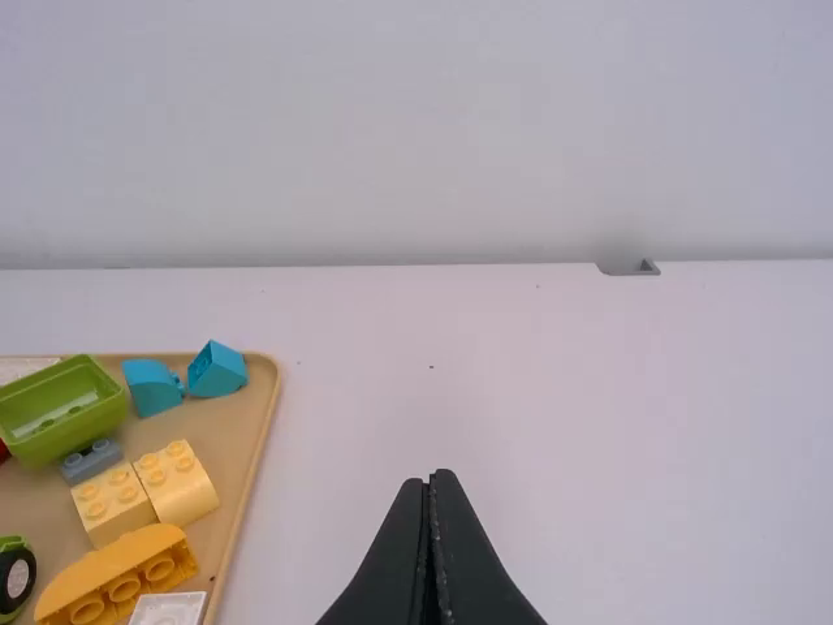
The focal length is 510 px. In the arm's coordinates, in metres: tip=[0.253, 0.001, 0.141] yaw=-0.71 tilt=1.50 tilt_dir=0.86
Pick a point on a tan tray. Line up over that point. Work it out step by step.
Tan tray: pixel (233, 448)
Where the gripper would land: below the image
Offset right in the image: about -0.132 m
Offset up in the image: about 0.187 m
Image right, in the arm's axes = (cos(yaw), sin(yaw)) = (cos(-0.71), sin(-0.71)) = (0.758, -0.652)
Image up, in the arm's axes = (-sin(yaw), cos(yaw)) = (0.652, 0.758)
Move = offset right * image right + offset up * image up = -0.132 * (0.758, -0.652) + 0.187 * (0.652, 0.758) = (0.022, 0.228) m
Goal = tip + move = (0.253, 0.001) + (0.022, 0.228) = (0.275, 0.229) m
Length of the move = sqrt(0.022^2 + 0.228^2) = 0.229 m
Lined up before moving (within 0.02 m)? 0.229 >= 0.02, so no
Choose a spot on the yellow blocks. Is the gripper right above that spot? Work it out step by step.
Yellow blocks: pixel (178, 486)
Where the gripper would land: below the image
Offset right in the image: about -0.145 m
Offset up in the image: about 0.140 m
Image right, in the arm's axes = (cos(yaw), sin(yaw)) = (cos(-0.71), sin(-0.71)) = (0.758, -0.652)
Image up, in the arm's axes = (-sin(yaw), cos(yaw)) = (0.652, 0.758)
Move = offset right * image right + offset up * image up = -0.145 * (0.758, -0.652) + 0.140 * (0.652, 0.758) = (-0.019, 0.201) m
Goal = tip + move = (0.253, 0.001) + (-0.019, 0.201) = (0.234, 0.202) m
Length of the move = sqrt((-0.019)^2 + 0.201^2) = 0.202 m
Lined up (within 0.02 m)? 0.202 >= 0.02, so no
